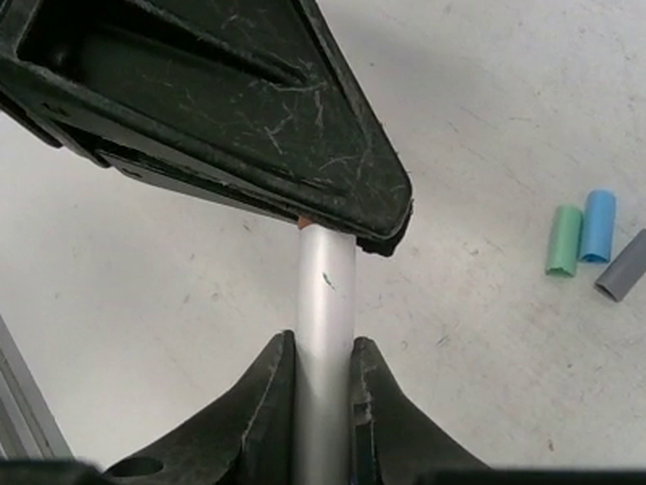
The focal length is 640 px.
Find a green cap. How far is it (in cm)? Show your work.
Location: (562, 257)
Opposite edges: (559, 275), (570, 206)
Apparent size = √((570 − 559)² + (275 − 206)²) = 70 px
Real size ≈ 3.2 cm
Distance = focal length × real size / apparent size = 640 × 3.2 / 70 = 29.3 cm
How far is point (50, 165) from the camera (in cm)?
48.7
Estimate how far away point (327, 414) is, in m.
0.130
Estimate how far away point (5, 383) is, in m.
0.438
